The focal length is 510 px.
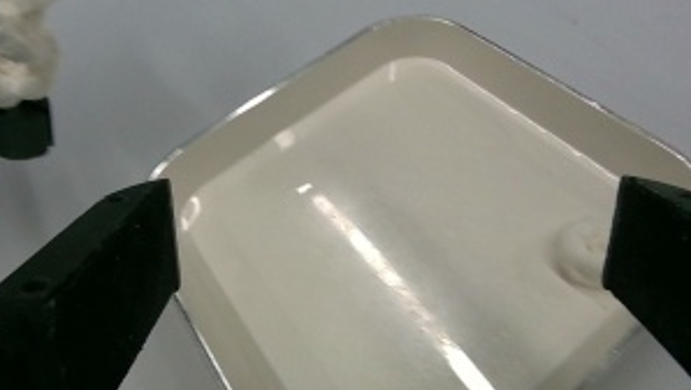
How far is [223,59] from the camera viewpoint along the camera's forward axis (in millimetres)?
252

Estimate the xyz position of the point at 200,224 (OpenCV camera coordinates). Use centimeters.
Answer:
(-5.6, 1.1, 19.5)

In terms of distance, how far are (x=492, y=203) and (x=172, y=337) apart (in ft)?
0.39

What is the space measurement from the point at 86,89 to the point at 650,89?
26.2 centimetres

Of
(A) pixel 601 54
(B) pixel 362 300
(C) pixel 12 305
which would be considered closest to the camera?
(C) pixel 12 305

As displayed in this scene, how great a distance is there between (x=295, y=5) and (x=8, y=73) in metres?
0.17

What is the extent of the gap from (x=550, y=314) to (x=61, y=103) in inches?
9.73

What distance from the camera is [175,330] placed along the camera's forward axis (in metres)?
0.17

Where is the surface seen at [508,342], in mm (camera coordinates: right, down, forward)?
(48, 43, 149)

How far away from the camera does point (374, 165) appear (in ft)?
0.64

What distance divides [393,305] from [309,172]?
0.210 ft

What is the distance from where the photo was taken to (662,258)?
8.3 cm

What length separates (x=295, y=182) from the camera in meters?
0.20

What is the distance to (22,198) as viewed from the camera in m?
0.22

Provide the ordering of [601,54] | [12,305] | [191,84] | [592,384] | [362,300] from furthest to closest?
[191,84] > [601,54] > [362,300] > [592,384] > [12,305]

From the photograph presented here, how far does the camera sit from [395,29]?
0.22m

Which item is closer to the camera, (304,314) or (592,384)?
(592,384)

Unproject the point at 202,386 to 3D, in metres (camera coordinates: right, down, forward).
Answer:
(-0.045, 0.060, 0.160)

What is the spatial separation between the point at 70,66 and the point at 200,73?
0.08m

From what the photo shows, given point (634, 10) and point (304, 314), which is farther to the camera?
point (634, 10)

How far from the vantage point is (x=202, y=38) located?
0.873 ft

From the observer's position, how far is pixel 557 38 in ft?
0.71

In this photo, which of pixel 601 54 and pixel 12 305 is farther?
pixel 601 54
